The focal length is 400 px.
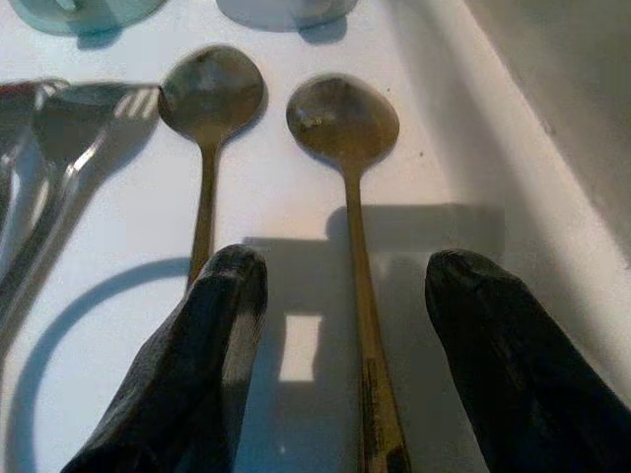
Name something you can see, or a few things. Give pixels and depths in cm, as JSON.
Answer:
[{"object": "spoon", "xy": [350, 197], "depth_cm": 12.8}]

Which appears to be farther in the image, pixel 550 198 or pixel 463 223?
pixel 463 223

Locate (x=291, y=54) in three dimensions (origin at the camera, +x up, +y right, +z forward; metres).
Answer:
(0.076, -0.009, 0.170)

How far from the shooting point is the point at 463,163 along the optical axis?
13.0cm

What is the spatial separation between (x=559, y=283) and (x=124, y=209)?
125 millimetres

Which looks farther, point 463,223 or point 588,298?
point 463,223

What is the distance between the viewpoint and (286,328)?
0.107m

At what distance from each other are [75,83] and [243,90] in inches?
2.79

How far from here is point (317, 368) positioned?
3.97 inches

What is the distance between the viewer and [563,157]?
10.1cm

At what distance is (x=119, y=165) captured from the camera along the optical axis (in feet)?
0.444

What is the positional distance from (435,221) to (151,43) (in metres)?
0.148

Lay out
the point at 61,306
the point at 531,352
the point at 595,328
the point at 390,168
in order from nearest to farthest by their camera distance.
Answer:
1. the point at 531,352
2. the point at 595,328
3. the point at 61,306
4. the point at 390,168

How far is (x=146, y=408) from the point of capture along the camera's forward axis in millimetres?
56

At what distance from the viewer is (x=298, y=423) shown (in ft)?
0.311

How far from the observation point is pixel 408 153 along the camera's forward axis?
0.138 meters

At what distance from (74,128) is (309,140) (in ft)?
0.265

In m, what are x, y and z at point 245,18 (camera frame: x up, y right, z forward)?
(0.094, -0.029, 0.176)
